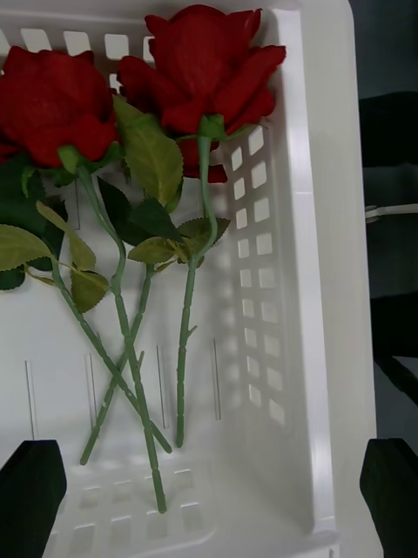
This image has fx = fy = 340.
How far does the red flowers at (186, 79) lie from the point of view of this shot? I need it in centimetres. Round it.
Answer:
I'd say 19 centimetres.
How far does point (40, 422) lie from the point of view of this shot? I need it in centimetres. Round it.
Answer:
I'd say 28 centimetres.
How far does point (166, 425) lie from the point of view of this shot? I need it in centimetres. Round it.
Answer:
I'd say 30 centimetres.
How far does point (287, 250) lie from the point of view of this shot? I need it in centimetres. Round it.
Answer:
I'd say 22 centimetres.
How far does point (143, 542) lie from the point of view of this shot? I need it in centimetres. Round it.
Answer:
I'd say 23 centimetres.
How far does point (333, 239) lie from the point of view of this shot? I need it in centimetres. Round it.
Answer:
I'd say 34 centimetres.
